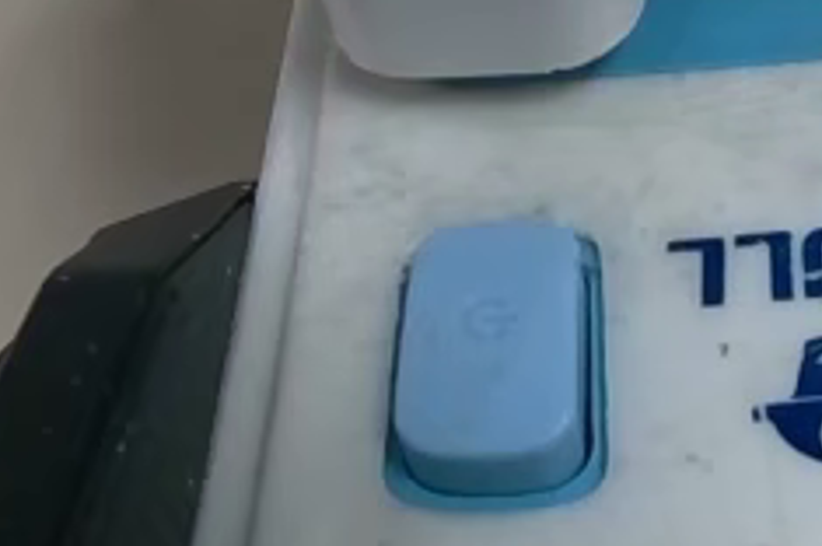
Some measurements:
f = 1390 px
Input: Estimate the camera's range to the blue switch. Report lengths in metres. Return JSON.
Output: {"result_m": 0.083}
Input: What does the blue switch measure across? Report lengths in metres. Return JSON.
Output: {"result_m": 0.012}
